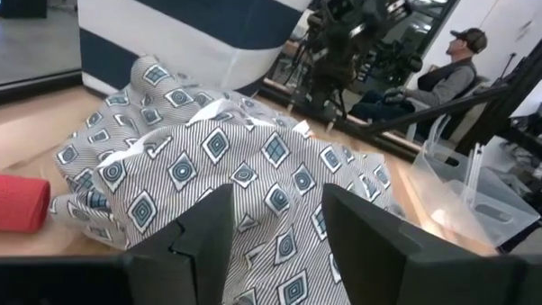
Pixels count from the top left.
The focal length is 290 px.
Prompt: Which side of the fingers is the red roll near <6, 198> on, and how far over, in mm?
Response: 189 millimetres to the left

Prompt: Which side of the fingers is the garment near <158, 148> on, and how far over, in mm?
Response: 66 millimetres to the left

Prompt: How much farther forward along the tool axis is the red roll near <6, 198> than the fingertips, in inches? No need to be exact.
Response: Approx. 3 inches

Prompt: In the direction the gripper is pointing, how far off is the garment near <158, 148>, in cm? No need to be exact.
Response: Approx. 6 centimetres

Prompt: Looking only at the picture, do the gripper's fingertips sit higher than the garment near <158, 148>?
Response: No

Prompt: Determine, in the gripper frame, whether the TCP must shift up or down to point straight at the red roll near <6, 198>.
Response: Down

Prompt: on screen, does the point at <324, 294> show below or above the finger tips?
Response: Below

